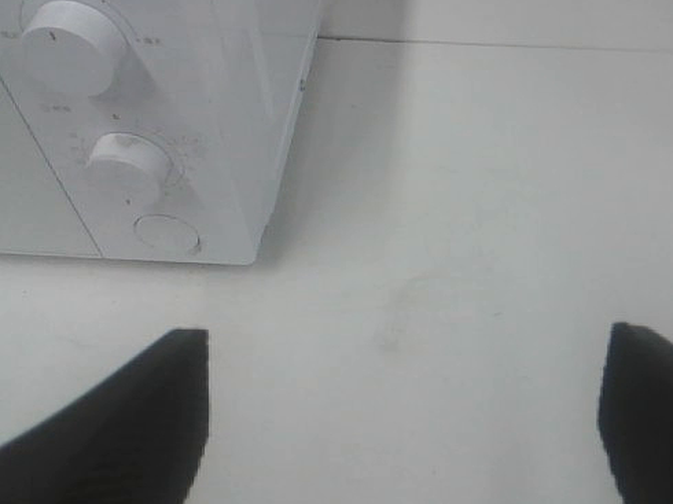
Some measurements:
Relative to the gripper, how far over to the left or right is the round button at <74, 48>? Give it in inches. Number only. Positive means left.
5.0

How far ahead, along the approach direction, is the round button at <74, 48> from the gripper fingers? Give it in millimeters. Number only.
176

